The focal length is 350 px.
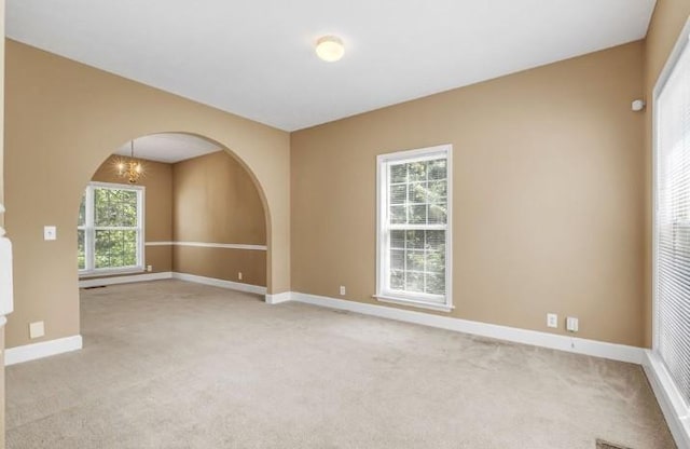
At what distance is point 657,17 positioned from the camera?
2.50 metres

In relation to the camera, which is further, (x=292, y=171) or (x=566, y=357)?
(x=292, y=171)

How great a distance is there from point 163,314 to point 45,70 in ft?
9.72

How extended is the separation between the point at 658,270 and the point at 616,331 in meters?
0.80

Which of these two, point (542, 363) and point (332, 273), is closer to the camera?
point (542, 363)

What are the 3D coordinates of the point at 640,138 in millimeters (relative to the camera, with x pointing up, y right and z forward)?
(718, 2479, 2922)

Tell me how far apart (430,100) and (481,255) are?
74.3 inches

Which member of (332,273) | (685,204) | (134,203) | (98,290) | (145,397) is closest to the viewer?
(685,204)

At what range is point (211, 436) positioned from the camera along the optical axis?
1919mm

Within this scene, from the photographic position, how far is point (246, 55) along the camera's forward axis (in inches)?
127

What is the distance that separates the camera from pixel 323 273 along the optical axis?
203 inches

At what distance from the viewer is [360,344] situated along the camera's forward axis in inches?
135

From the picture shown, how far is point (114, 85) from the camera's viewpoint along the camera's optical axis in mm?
3572

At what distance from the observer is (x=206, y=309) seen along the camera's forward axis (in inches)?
192

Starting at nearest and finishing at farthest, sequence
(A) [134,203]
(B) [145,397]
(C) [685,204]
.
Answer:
(C) [685,204]
(B) [145,397]
(A) [134,203]

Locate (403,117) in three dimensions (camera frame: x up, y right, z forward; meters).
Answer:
(1.34, 0.73, 4.36)

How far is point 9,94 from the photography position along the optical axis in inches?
115

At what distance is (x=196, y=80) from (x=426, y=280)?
343 cm

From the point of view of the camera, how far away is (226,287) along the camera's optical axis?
671cm

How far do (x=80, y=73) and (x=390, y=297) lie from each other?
4068 millimetres

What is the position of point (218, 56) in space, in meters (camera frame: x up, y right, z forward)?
(1.56, -1.18, 3.25)

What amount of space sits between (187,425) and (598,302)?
11.1 ft

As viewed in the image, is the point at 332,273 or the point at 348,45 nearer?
the point at 348,45
